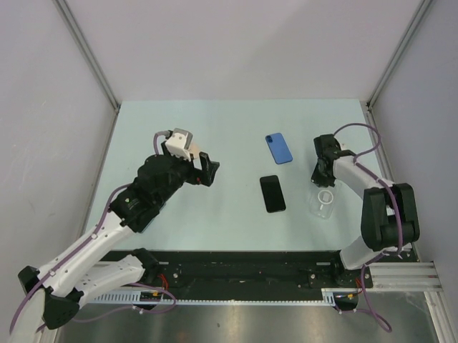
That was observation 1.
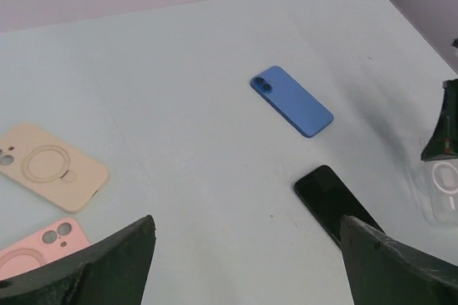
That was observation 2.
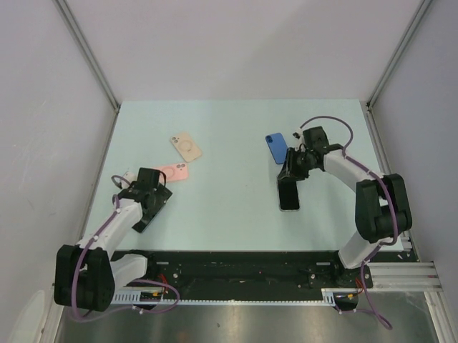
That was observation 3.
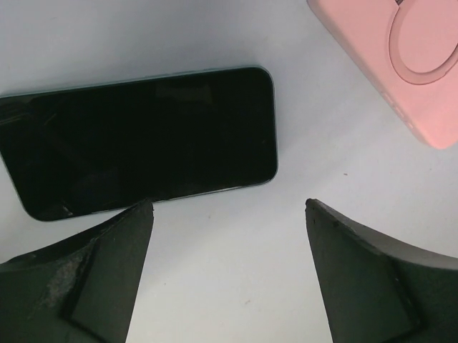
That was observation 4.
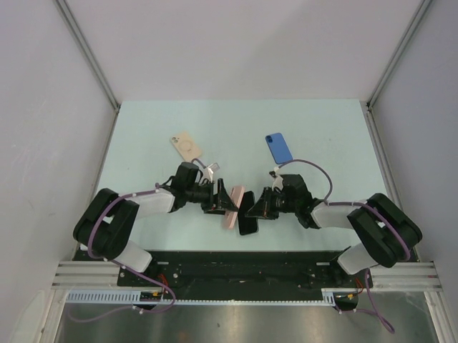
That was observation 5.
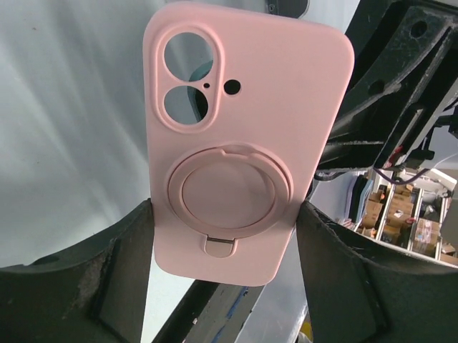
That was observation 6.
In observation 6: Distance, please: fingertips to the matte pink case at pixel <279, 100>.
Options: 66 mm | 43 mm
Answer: 66 mm
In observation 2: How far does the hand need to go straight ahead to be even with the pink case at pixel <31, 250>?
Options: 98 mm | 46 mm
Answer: 98 mm
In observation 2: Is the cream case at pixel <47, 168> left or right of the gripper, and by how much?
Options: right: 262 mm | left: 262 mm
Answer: left: 262 mm
